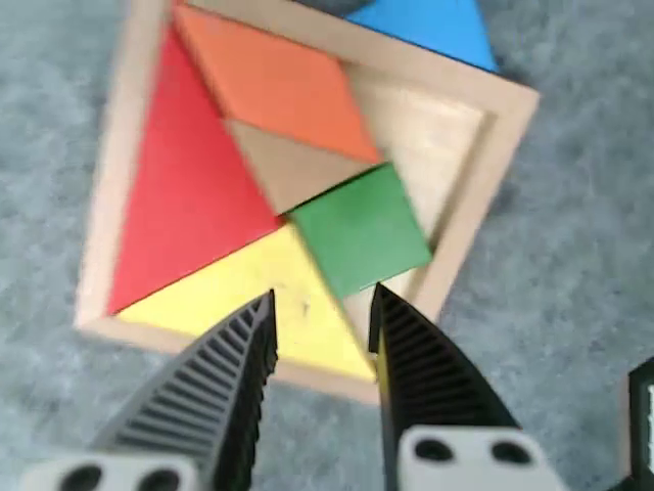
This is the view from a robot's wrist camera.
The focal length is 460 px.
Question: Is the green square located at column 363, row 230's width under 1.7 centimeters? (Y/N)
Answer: N

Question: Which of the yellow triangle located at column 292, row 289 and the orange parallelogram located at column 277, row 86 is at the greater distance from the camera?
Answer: the yellow triangle

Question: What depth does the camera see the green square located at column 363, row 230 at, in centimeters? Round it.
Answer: 14 centimeters

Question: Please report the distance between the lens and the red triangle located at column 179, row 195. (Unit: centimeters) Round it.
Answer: 14 centimeters

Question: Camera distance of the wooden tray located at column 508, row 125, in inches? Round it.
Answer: 5 inches

